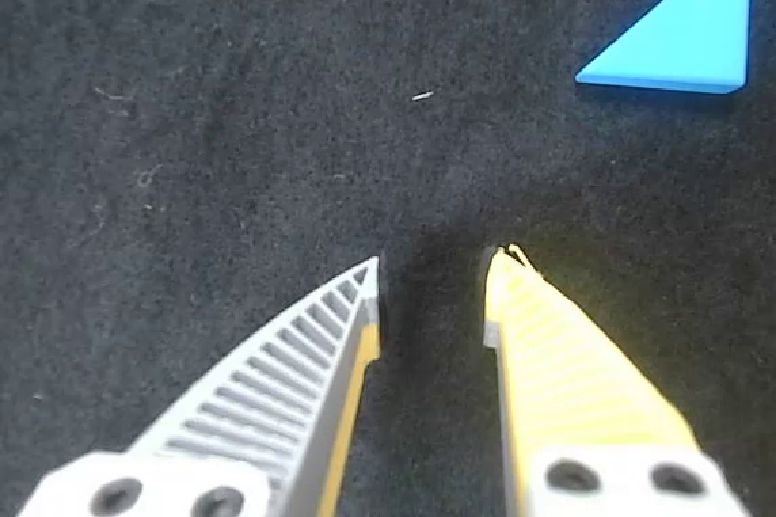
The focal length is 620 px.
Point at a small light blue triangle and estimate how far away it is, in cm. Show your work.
Pixel: (685, 29)
Edge pixels: (660, 2), (736, 90)
Size in the image = sqrt((736 - 660)**2 + (90 - 2)**2) = 116 px
True size ~ 2.4 cm
Distance = focal length * true size / size in the image = 620 * 2.4 / 116 = 12.8 cm
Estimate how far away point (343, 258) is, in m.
0.134
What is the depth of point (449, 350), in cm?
13.5
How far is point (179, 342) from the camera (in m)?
0.133
